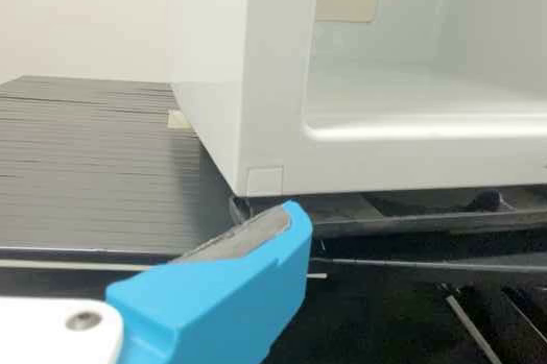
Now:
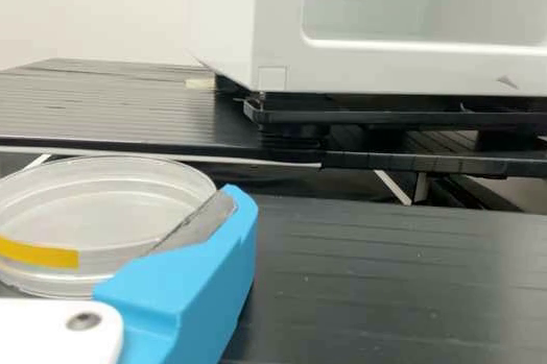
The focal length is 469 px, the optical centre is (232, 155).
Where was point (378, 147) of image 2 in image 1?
[393, 254]
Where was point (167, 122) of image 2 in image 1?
[138, 205]
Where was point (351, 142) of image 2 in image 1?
[363, 243]
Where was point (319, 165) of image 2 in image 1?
[325, 276]
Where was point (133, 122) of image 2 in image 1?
[95, 206]
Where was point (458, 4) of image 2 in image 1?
[477, 53]
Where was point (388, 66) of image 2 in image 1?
[408, 160]
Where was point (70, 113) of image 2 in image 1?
[21, 189]
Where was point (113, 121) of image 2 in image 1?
[71, 205]
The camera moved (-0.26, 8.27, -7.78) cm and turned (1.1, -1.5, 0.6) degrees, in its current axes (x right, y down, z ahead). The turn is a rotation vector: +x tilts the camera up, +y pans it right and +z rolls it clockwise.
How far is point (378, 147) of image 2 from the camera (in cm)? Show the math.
In image 1: (393, 254)
Lens distortion: small
With the camera's turn undone = (393, 254) rotated by (-1.1, 1.5, -0.6) degrees = (409, 263)
Shift in y = 263 - 147 = 116 px
Pixels from centre = 263 - 155 = 108 px
Depth = (focal length · move down - pixels from centre · move ahead) / shift = (469 · 8.27 - 108 · (-7.78)) / 116 = (3878.63 - (-840.24)) / 116 = 4718.87 / 116 = 40.7 cm
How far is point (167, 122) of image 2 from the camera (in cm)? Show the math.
In image 1: (138, 205)
Lens distortion: small
With the camera's turn undone = (138, 205) rotated by (-1.1, 1.5, -0.6) degrees = (151, 215)
Shift in y = 215 - 122 = 93 px
Pixels from centre = 215 - 155 = 60 px
Depth = (focal length · move down - pixels from centre · move ahead) / shift = (469 · 8.27 - 60 · (-7.78)) / 93 = (3878.63 - (-466.8)) / 93 = 4345.43 / 93 = 46.7 cm
